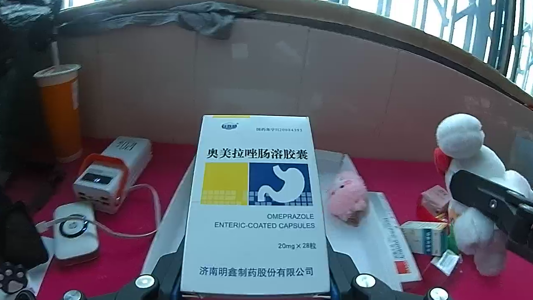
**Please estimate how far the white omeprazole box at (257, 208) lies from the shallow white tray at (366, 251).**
266 mm

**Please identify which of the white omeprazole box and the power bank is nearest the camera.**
the white omeprazole box

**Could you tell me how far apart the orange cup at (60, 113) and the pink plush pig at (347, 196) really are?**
464 mm

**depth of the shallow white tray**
294 mm

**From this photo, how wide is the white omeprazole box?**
48 mm

